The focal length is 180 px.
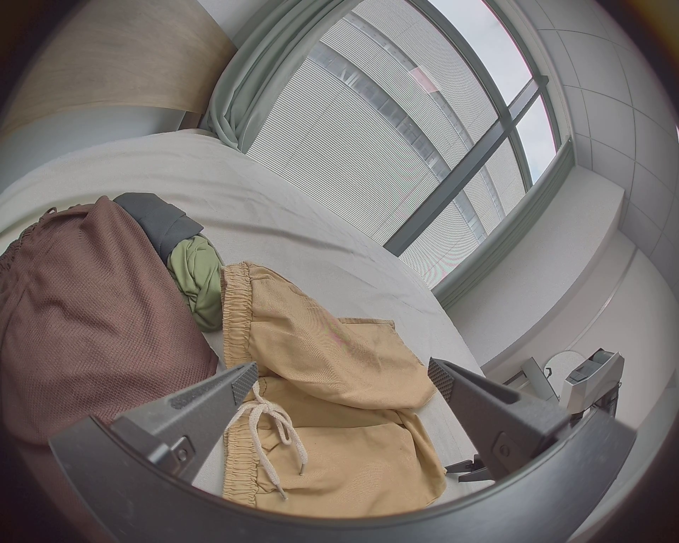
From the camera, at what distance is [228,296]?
16.7 centimetres

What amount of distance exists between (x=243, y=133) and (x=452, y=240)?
1.792 metres

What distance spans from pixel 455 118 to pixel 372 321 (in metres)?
1.561

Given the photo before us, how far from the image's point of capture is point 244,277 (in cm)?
19.2

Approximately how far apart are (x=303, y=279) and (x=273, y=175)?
2.522 ft

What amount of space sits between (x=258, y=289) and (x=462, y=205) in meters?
1.700

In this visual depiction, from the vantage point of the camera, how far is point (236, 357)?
0.162 metres

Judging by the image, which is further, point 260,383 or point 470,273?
point 470,273

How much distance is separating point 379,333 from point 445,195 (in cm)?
131.0

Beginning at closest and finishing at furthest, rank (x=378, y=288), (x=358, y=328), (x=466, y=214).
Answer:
(x=358, y=328) < (x=378, y=288) < (x=466, y=214)

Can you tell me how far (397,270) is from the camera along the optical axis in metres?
1.093

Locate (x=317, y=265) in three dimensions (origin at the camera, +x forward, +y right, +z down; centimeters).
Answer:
(48.4, -5.4, -1.6)

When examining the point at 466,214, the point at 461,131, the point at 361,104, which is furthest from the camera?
the point at 466,214

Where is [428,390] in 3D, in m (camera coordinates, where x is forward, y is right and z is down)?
(0.314, 0.187, 0.245)

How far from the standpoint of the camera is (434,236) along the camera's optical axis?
145.3cm

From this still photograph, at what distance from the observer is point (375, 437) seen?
20.5cm

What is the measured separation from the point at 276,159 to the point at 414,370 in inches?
47.81

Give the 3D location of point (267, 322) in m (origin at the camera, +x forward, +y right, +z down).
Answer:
(0.175, -0.071, 0.052)

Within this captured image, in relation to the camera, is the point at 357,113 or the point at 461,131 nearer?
the point at 357,113

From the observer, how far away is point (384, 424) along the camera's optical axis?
224 mm

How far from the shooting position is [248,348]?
16.2 cm

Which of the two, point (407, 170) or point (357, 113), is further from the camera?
point (407, 170)

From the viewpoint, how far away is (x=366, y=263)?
0.781 meters
